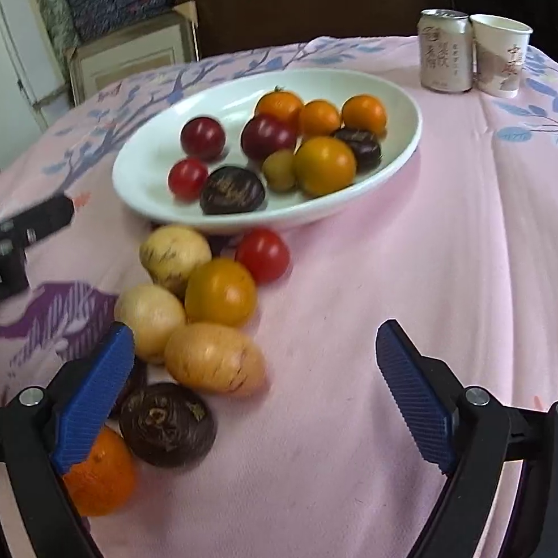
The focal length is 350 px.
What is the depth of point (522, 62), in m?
0.26
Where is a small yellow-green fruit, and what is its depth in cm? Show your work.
Pixel: (280, 169)
Edge pixels: (277, 152), (280, 193)
Size in pixels = √((280 - 277)² + (193 - 152)²) = 41 px
Physical size ≈ 2.9 cm
Distance from the camera = focal length × physical size / size in pixels = 350 × 2.9 / 41 = 24.8 cm
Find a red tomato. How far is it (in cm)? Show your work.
Pixel: (188, 177)
Edge pixels: (177, 200), (194, 158)
Size in pixels = √((194 - 177)² + (200 - 158)²) = 45 px
Physical size ≈ 3.4 cm
Distance from the camera = focal length × physical size / size in pixels = 350 × 3.4 / 45 = 26.4 cm
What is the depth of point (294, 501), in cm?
11.0
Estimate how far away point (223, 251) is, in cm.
22.5
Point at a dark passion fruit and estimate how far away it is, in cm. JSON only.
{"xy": [167, 424], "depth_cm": 12.8}
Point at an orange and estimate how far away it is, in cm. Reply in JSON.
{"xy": [99, 477], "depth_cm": 9.9}
